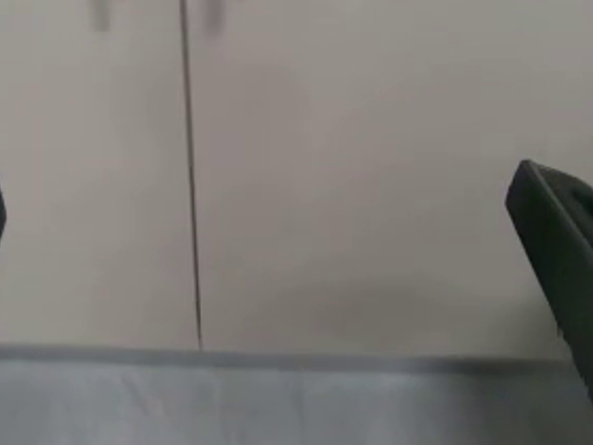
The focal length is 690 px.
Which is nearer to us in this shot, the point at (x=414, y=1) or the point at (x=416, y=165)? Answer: the point at (x=414, y=1)
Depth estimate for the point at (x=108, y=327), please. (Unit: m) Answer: 0.736 metres
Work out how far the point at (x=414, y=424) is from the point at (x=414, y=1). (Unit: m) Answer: 0.530 metres
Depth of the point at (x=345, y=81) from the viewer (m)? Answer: 0.541 metres
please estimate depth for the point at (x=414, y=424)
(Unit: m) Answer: 0.846 metres
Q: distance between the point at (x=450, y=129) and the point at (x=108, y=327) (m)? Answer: 0.411 metres
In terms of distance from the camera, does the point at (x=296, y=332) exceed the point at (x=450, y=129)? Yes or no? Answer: yes
